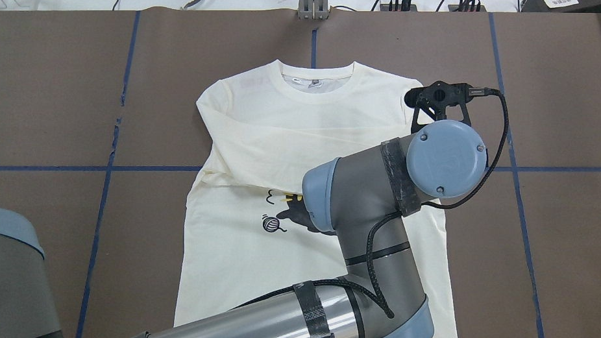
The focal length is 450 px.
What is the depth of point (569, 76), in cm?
98.2
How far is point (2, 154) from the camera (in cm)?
90.1
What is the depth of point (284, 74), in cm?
97.4
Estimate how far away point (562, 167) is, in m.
0.900
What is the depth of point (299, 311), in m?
0.457
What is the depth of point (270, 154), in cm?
90.1
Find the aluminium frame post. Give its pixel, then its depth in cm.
(313, 4), 98.9 cm
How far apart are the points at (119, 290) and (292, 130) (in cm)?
44.7
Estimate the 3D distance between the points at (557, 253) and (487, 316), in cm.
19.0
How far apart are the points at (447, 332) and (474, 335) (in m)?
0.050
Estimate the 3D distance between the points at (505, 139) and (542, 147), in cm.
7.6
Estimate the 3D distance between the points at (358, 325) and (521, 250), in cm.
51.0
